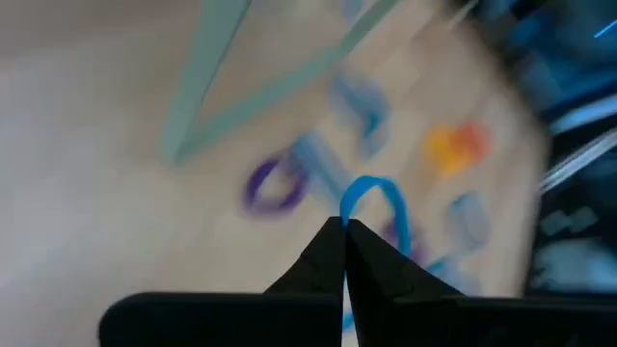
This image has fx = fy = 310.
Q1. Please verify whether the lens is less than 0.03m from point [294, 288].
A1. no

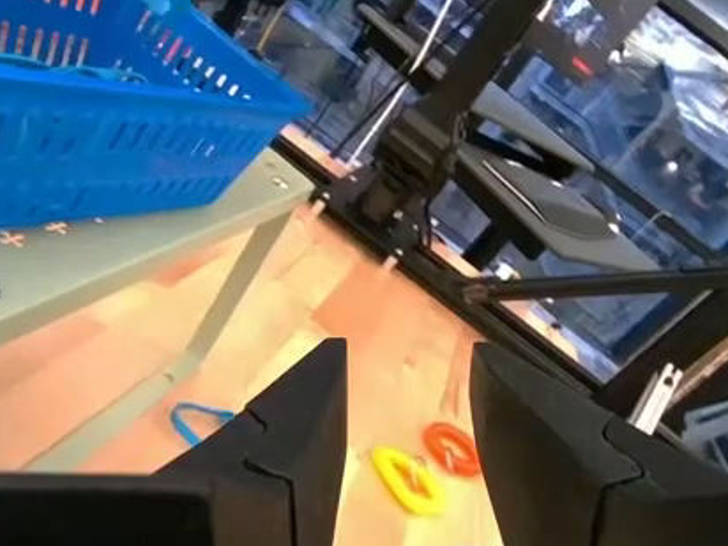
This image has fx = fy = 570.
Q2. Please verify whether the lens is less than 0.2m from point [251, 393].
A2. no

